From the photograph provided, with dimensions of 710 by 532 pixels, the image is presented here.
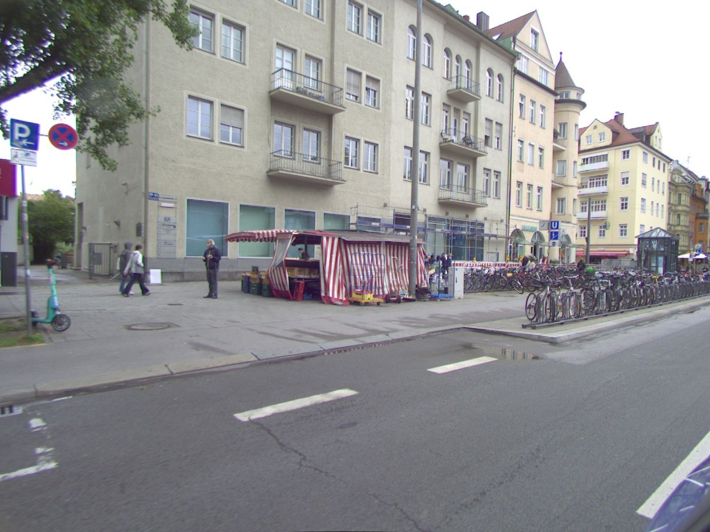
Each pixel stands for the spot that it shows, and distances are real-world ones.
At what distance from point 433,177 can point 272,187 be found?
1330cm

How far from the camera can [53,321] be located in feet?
24.4

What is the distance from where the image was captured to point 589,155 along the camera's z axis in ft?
221

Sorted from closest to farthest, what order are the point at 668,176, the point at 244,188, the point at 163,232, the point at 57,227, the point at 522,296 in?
the point at 522,296 → the point at 163,232 → the point at 244,188 → the point at 57,227 → the point at 668,176

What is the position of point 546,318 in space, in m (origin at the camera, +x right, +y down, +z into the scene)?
(4.83, 1.29, 11.28)

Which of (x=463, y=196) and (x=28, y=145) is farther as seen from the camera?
(x=463, y=196)

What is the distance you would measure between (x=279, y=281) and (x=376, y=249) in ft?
10.8

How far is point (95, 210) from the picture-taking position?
2593cm

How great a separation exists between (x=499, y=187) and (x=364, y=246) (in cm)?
2696

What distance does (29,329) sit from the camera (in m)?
6.90

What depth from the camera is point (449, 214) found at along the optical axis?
32.5m

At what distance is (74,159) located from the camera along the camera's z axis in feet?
100.0

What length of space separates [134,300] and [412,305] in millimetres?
8027

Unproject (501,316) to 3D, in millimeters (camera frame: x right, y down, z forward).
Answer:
(3837, 1271, 11639)

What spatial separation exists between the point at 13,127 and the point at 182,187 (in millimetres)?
13243

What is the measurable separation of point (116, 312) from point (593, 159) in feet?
238

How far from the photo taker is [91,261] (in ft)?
71.9

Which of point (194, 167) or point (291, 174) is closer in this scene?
point (194, 167)

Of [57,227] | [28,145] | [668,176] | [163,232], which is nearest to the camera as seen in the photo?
[28,145]

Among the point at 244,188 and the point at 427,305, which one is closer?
the point at 427,305

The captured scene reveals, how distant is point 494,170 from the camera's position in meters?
36.5

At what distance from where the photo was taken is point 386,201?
27.9 metres

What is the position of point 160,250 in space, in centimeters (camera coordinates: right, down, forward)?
(-839, -65, 1881)
